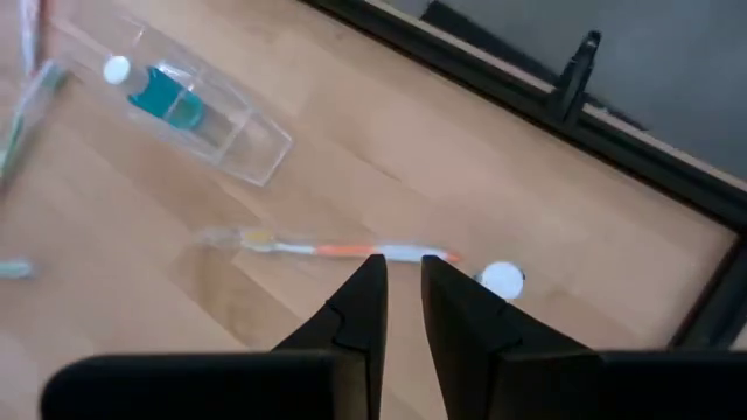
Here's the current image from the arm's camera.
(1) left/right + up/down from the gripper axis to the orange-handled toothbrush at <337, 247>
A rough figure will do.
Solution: It's 4 centimetres left and 9 centimetres down in the gripper's frame.
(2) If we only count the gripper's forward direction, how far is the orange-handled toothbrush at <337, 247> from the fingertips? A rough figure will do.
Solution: Still 19 centimetres.
